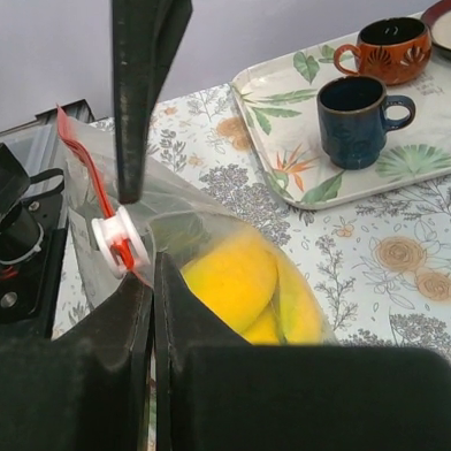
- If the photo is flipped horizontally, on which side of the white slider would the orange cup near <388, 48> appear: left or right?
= left
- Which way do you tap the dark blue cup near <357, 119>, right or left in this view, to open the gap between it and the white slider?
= right
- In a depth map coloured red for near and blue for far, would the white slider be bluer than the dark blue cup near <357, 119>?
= no
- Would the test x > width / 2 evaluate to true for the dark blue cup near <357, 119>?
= yes
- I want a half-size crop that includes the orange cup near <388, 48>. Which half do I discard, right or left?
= left
